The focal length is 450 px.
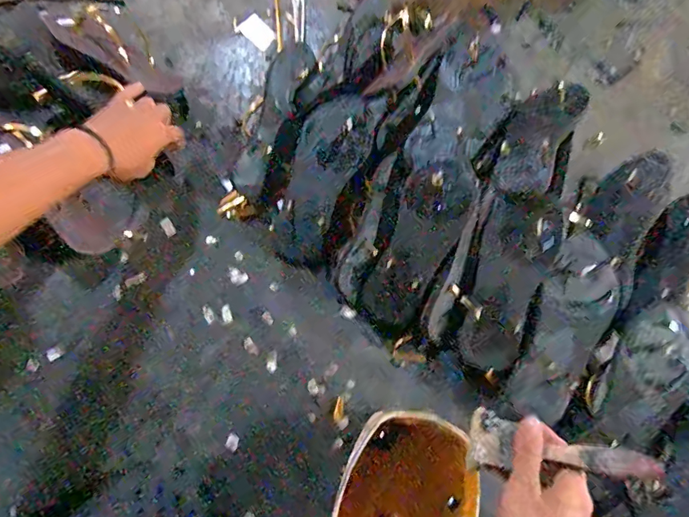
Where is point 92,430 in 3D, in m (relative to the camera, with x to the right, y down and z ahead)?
(-0.271, 0.185, 0.475)

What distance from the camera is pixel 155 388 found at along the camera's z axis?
0.514m

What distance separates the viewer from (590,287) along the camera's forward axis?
55.4 centimetres

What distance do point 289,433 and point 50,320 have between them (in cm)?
30.5

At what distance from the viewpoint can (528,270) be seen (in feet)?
1.831

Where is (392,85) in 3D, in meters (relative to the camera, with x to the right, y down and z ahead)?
(0.065, -0.238, 0.615)

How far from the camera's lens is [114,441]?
48.0 cm

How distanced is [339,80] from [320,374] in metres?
0.399

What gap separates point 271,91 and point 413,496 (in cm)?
52.6

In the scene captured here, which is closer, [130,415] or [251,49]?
[130,415]

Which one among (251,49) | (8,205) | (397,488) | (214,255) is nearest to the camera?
(8,205)

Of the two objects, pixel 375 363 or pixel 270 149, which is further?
pixel 270 149

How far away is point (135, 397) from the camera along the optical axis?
0.504 m

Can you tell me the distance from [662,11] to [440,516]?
897 mm

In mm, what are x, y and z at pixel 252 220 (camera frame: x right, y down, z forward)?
(-127, -52, 610)

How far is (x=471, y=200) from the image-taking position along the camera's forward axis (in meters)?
0.571

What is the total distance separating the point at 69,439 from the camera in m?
0.463

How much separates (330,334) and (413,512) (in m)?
0.214

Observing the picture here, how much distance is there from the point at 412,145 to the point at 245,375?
36.4cm

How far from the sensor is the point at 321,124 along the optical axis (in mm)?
612

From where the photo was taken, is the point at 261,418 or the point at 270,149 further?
the point at 270,149

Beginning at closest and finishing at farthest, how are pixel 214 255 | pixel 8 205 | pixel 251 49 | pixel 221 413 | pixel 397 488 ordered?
pixel 8 205 → pixel 397 488 → pixel 221 413 → pixel 214 255 → pixel 251 49

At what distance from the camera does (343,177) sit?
602mm
